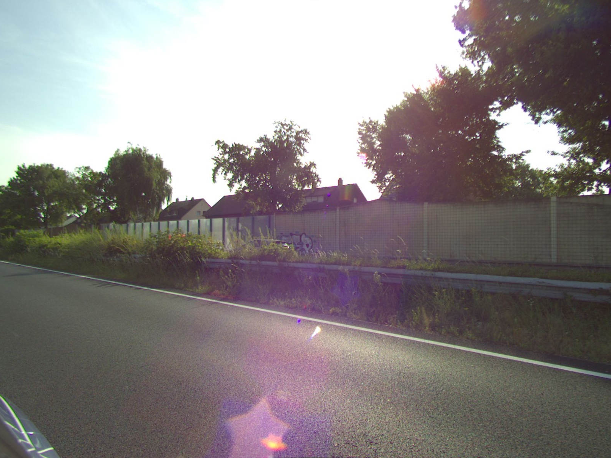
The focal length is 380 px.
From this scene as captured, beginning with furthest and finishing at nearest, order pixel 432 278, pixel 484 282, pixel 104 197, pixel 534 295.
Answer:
1. pixel 104 197
2. pixel 432 278
3. pixel 484 282
4. pixel 534 295

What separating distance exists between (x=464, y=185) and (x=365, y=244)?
729cm

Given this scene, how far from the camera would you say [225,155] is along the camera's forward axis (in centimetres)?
3571

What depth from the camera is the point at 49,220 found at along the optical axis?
8129 cm

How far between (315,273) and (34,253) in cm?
2438

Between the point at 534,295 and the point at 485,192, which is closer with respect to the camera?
the point at 534,295

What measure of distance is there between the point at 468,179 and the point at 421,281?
21.5 m

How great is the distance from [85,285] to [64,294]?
5.49 feet

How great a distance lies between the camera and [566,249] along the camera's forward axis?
16141mm

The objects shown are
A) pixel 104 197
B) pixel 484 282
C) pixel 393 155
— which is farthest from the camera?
pixel 104 197

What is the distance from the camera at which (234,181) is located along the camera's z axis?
35420mm

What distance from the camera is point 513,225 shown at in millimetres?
17586

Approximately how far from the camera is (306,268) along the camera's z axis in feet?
31.3

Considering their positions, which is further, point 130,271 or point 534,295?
point 130,271

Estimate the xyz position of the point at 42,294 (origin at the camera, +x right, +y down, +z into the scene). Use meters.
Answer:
(-6.79, 1.66, 10.09)

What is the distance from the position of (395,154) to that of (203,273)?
1494 centimetres

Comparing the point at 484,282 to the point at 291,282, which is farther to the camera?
the point at 291,282

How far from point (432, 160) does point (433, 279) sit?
54.6 ft

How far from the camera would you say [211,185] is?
36231 mm

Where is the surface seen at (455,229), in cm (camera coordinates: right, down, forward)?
(775, 2, 1940)

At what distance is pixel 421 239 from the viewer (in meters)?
20.6

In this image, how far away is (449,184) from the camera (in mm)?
24504

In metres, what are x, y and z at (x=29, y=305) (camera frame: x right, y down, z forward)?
(-6.09, 1.64, 8.63)
